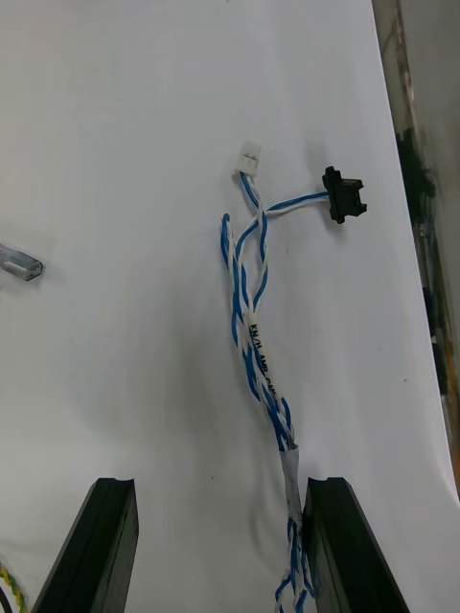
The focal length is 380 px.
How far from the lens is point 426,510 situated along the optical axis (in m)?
0.121

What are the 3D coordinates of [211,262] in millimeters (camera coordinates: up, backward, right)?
(13, -112, -3)

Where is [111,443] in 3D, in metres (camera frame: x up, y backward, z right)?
(-0.045, -0.123, -0.036)

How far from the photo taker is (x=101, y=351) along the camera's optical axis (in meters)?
0.118

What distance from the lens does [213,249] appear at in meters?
0.111

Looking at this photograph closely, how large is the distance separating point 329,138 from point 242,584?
0.485 ft

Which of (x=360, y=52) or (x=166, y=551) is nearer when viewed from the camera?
(x=360, y=52)

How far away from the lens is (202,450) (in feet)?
0.402

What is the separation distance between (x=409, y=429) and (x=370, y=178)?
78 millimetres

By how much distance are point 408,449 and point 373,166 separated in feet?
0.290

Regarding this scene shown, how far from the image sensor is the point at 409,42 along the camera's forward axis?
0.100m

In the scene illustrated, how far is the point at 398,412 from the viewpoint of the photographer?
0.388 feet

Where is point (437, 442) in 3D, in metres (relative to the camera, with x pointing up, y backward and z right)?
(-0.043, -0.119, 0.069)

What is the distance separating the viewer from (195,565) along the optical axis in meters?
0.130

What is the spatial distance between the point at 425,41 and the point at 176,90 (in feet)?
0.223

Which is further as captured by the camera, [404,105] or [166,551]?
[166,551]

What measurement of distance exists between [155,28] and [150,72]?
11mm

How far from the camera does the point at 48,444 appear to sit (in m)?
0.124

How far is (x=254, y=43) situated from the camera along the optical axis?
100mm

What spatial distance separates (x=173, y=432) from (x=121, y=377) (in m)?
0.025
